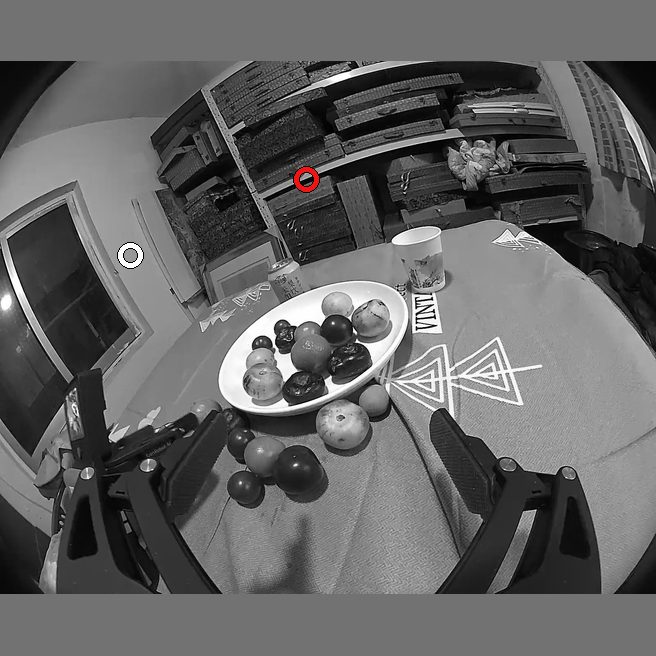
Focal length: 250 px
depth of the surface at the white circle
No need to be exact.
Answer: ~110 cm
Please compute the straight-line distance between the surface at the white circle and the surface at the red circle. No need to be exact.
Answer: ~112 cm
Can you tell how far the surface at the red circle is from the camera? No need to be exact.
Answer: ~117 cm
